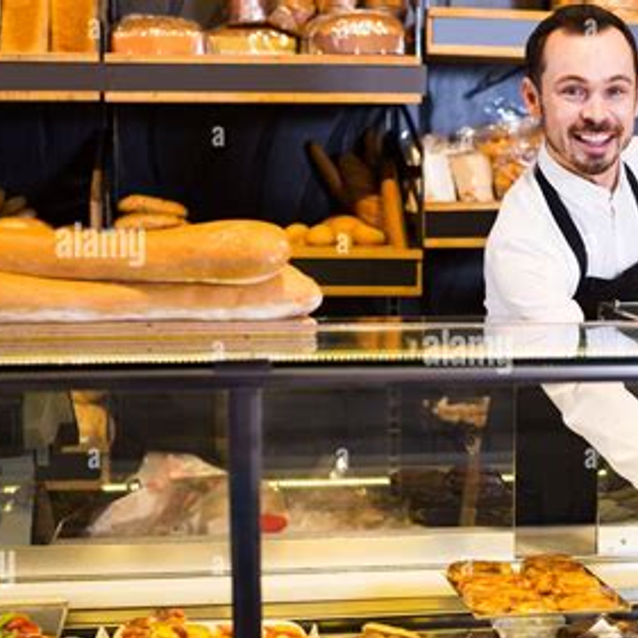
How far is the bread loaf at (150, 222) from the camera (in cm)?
371.3
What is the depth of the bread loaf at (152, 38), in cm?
354.9
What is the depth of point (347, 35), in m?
3.60
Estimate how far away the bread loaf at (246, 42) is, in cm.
360.0
